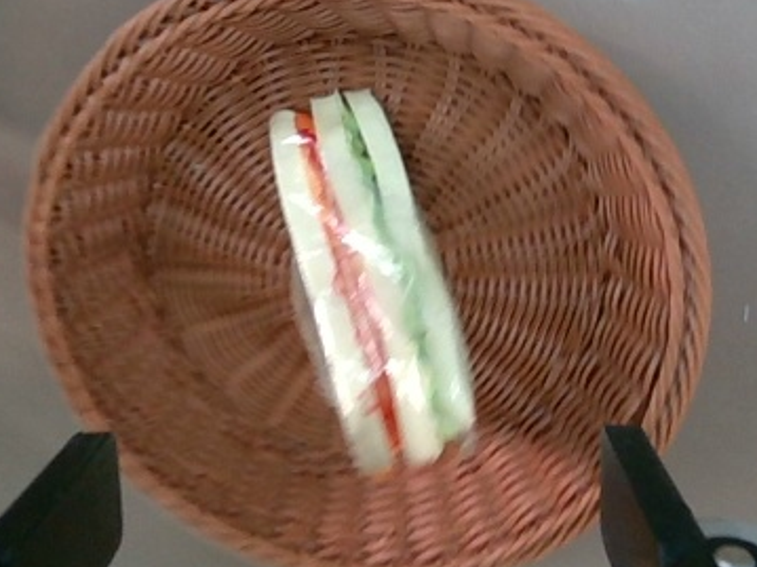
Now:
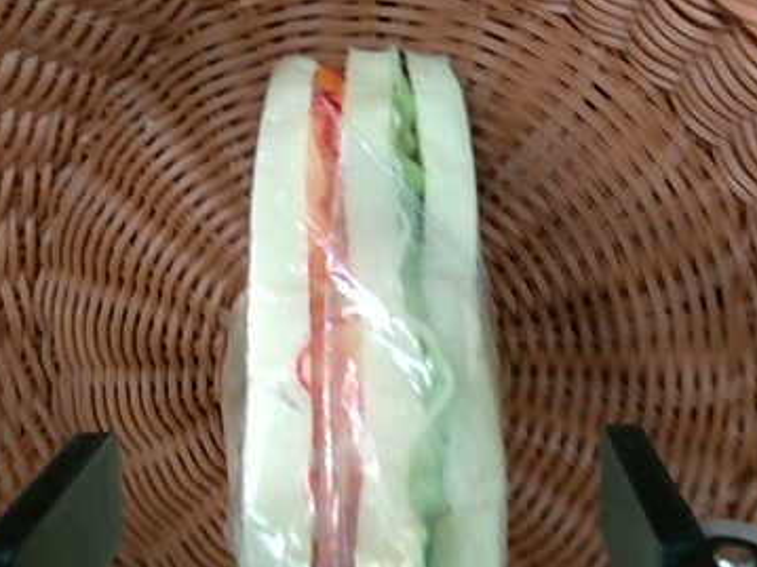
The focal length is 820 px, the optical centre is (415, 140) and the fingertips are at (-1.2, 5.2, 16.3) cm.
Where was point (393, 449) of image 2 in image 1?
[393, 310]
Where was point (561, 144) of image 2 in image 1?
[448, 119]
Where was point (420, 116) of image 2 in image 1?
[362, 130]
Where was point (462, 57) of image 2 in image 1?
[377, 82]
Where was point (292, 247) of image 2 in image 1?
[311, 224]
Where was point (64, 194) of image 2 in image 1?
[154, 223]
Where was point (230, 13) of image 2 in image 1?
[228, 87]
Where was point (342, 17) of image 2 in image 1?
[298, 75]
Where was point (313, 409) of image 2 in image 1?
[347, 304]
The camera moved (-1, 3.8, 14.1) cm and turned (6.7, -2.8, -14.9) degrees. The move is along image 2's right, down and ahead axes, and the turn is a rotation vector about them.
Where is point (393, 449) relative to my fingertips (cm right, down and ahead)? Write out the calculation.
Match in image 1: (393, 310)
Lens distortion: small
With the camera's turn undone = (393, 310) rotated by (-6.7, 2.8, 14.9) degrees = (376, 405)
Disparity in y = 405 − 449 = -44 px
Pixels from centre = 405 − 140 = 265 px
Depth = (focal length × move down − pixels from centre × move ahead) ÷ disparity = (820 × 3.8 − 265 × 14.1) ÷ (-44) = (3116 − 3736.5) ÷ (-44) = -620.5 ÷ (-44) = 14.1 cm
Right of the camera = (x − centre x) × depth ÷ focal length = (393 − 415) × 14.1 ÷ 820 = -0.4 cm
Down from the camera = (y − centre y) × depth ÷ focal length = (449 − 140) × 14.1 ÷ 820 = 5.3 cm
From the fingertips = (right, down, depth) − fingertips = (-0.4, 5.3, 14.1) − (-1.2, 5.2, 16.3) = (0.8, 0.1, -2.2) cm
Between the fingers? yes
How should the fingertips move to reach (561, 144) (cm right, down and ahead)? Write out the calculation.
Match in image 1: (448, 119)
Lens distortion: small
With the camera's turn undone = (448, 119) rotated by (-6.7, 2.8, 14.9) degrees = (480, 229)
Disparity in y = 229 − 144 = 85 px
Pixels from centre = 229 − 140 = 89 px
Depth = (focal length × move down − pixels from centre × move ahead) ÷ disparity = (820 × 3.8 − 89 × 14.1) ÷ 85 = (3116 − 1254.9) ÷ 85 = 1861.1 ÷ 85 = 21.9 cm
Right of the camera = (x − centre x) × depth ÷ focal length = (561 − 415) × 21.9 ÷ 820 = 3.9 cm
Down from the camera = (y − centre y) × depth ÷ focal length = (144 − 140) × 21.9 ÷ 820 = 0.1 cm
From the fingertips = (right, down, depth) − fingertips = (3.9, 0.1, 21.9) − (-1.2, 5.2, 16.3) = (5.1, -5.1, 5.6) cm
Between the fingers? no
